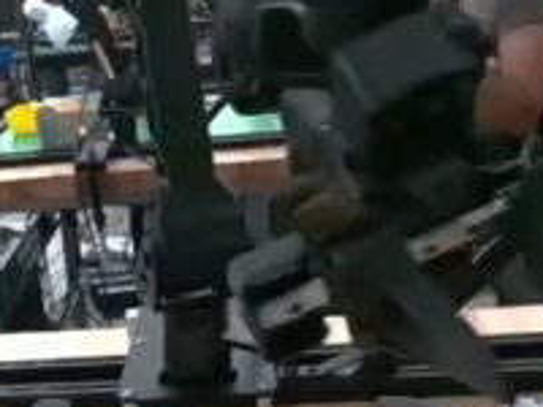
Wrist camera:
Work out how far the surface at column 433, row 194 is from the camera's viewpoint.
37.0 centimetres.

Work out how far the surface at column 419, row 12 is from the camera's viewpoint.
40.4 centimetres.

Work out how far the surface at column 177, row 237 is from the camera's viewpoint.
67.6 centimetres.

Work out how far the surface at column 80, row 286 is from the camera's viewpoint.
276.7 centimetres.

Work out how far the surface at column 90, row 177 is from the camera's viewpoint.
170.0 centimetres.

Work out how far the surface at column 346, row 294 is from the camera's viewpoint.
36.2 centimetres.

